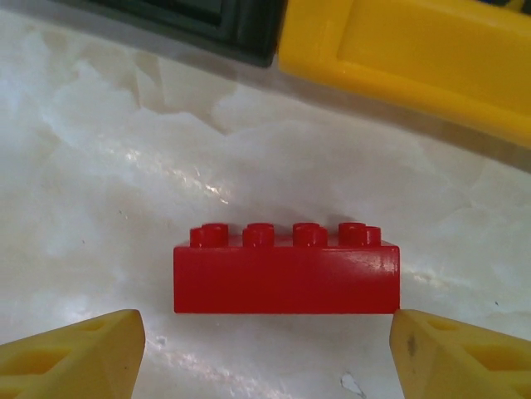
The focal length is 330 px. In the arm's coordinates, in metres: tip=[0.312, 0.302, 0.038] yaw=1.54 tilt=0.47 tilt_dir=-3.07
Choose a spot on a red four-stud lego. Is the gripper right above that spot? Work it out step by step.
Red four-stud lego: at (286, 275)
Where the gripper would land: (268, 324)
Offset right in the picture: about 0.005 m
Offset up in the picture: about 0.014 m
Picture right, in the arm's axes = (cos(yaw), sin(yaw)) = (cos(1.54), sin(1.54)) = (0.031, 1.000)
Picture up, in the arm's axes = (-sin(yaw), cos(yaw)) = (-1.000, 0.031)
Move = offset right * picture right + offset up * picture up = 0.005 * (0.031, 1.000) + 0.014 * (-1.000, 0.031) = (-0.014, 0.005) m
Goal = tip + move = (0.312, 0.302) + (-0.014, 0.005) = (0.298, 0.307) m
Distance to move = sqrt((-0.014)^2 + 0.005^2) = 0.015 m
Lined up (within 0.02 m)? 0.015 < 0.02, so yes
